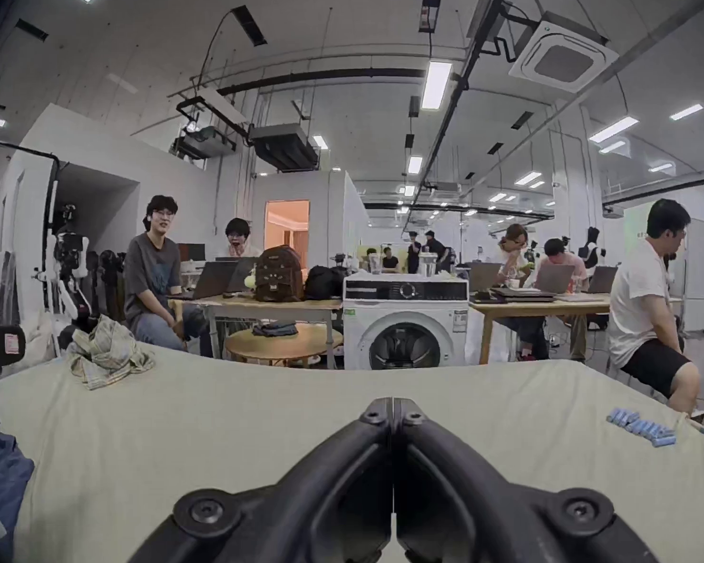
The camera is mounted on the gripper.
* **sensor-to-spot at pixel (282, 69) distance:** 14ft.
* **camera range to the spot at pixel (160, 307):** 5ft.
* **the spot at pixel (327, 408) range from camera:** 2ft.
* **depth reading for the spot at pixel (415, 106):** 19ft.
